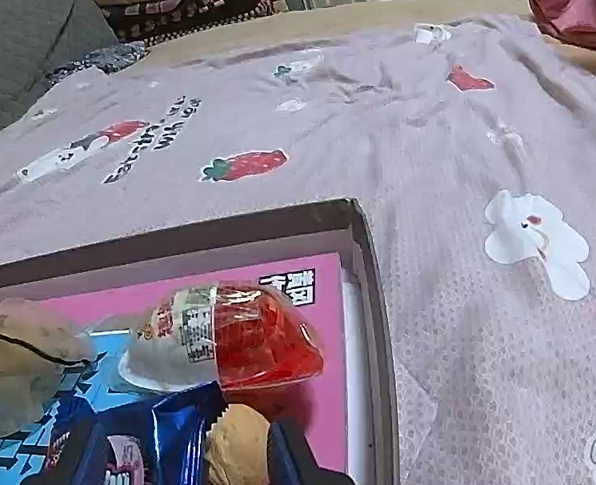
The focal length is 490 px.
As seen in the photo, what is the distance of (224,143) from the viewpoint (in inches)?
19.29

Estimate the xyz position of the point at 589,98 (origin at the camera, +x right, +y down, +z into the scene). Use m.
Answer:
(0.286, -0.143, 0.400)

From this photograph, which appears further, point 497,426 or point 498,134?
point 498,134

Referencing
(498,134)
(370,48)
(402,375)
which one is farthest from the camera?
(370,48)

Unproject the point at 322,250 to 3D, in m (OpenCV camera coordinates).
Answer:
(0.014, 0.004, 0.277)

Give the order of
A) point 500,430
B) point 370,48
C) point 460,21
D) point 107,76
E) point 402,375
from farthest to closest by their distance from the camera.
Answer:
point 107,76 → point 460,21 → point 370,48 → point 402,375 → point 500,430

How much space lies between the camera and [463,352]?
19.3 centimetres

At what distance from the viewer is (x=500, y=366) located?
0.579 ft

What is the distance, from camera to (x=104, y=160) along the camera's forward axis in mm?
522

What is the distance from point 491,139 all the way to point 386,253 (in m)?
0.178

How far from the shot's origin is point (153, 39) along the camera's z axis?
1774 mm

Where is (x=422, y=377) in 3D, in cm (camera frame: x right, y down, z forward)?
(5.2, 5.3, 19.2)

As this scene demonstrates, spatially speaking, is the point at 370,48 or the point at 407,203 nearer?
the point at 407,203

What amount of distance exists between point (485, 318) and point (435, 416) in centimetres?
5.7

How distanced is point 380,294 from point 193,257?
13.8 centimetres

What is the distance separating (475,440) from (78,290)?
0.255 metres

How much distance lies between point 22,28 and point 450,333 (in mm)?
1467

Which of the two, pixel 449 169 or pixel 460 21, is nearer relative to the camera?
pixel 449 169

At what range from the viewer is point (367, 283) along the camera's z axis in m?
0.227

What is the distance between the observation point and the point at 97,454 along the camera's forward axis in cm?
9.4

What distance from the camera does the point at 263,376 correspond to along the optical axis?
0.160m

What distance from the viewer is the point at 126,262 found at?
0.970 feet

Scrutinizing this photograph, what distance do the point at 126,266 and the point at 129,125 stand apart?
0.390 metres
